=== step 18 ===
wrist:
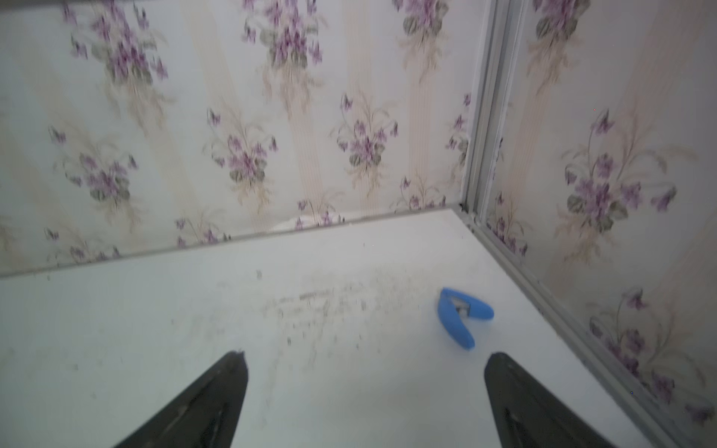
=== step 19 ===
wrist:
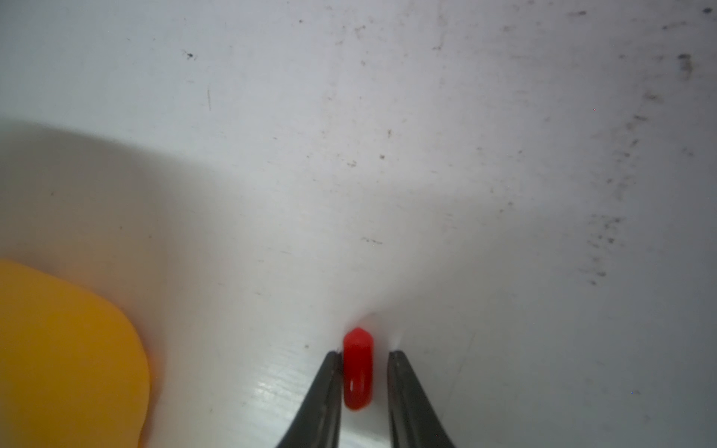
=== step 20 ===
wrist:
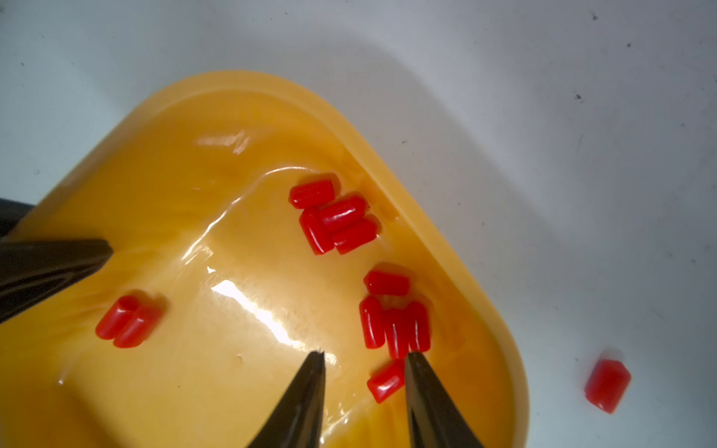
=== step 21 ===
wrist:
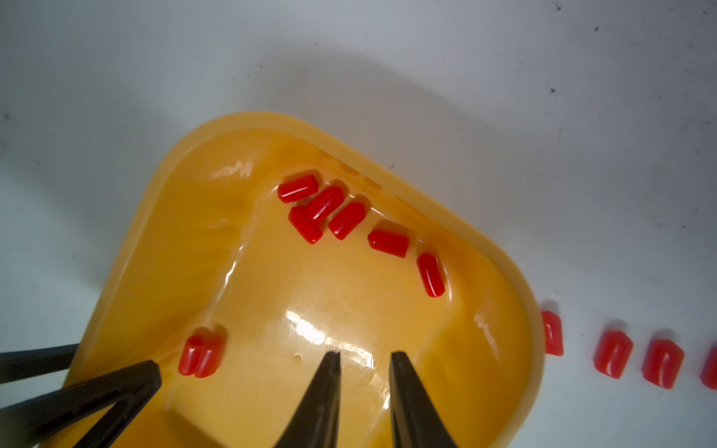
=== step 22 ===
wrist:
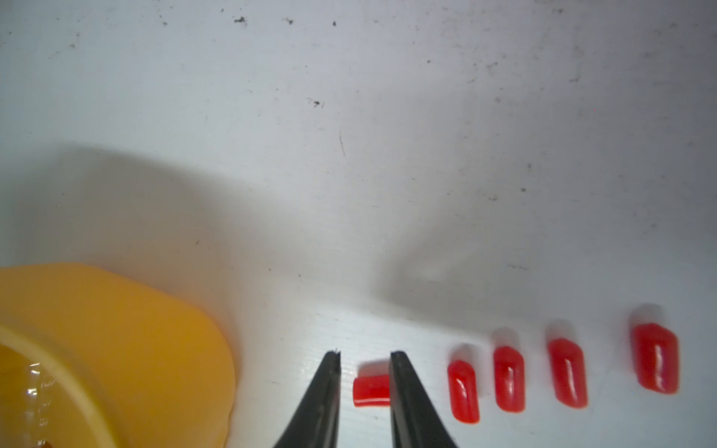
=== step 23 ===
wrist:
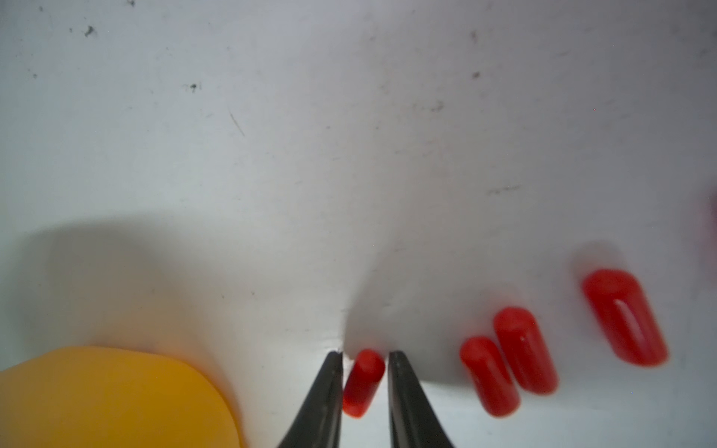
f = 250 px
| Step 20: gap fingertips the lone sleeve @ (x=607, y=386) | 0.138m. |
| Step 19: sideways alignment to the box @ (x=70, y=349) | 0.103m to the left. |
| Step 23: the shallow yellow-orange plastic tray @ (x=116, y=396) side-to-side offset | 0.088m to the left. |
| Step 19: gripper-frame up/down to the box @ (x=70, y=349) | 0.011m up. |
